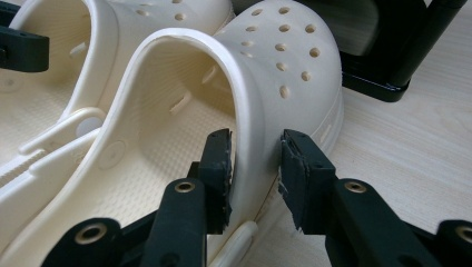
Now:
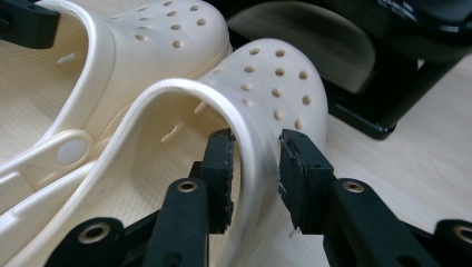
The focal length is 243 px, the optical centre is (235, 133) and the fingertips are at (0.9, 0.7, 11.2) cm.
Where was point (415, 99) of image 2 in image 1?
[427, 47]
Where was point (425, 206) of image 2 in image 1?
[454, 165]
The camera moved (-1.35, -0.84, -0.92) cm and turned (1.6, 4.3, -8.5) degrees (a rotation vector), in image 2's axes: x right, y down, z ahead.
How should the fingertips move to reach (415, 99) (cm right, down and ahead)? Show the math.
Match in image 1: (427, 47)
Lens distortion: small
Corrected for the turn = (427, 47) rotated by (-1.6, -4.3, 8.5) degrees = (407, 85)
Disparity in y = 85 - 99 = -14 px
Pixels from centre = 85 - 133 = -48 px
Depth = (focal length * move down - pixels from centre * move ahead) / disparity = (243 * (-0.84) - (-48) * (-0.92)) / (-14) = (-204.12 - 44.16) / (-14) = -248.28 / (-14) = 17.7 cm
Right of the camera: about 13.3 cm
Down from the camera: about -2.5 cm
From the fingertips = (right, down, depth) - fingertips = (13.3, -2.5, 17.7) - (0.9, 0.7, 11.2) = (12.4, -3.2, 6.5) cm
Would closing now pinch that exact spot? no
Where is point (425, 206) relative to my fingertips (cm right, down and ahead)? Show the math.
Match in image 1: (454, 165)
Lens distortion: small
Corrected for the turn = (454, 165) rotated by (-1.6, -4.3, 8.5) degrees = (417, 199)
Disparity in x = 417 - 425 = -8 px, too small to triangulate
Depth by eye: about 18.9 cm
Right of the camera: about 15.0 cm
Down from the camera: about 5.8 cm
From the fingertips = (right, down, depth) - fingertips = (15.0, 5.8, 18.9) - (0.9, 0.7, 11.2) = (14.1, 5.1, 7.7) cm
Would closing now pinch that exact spot? no
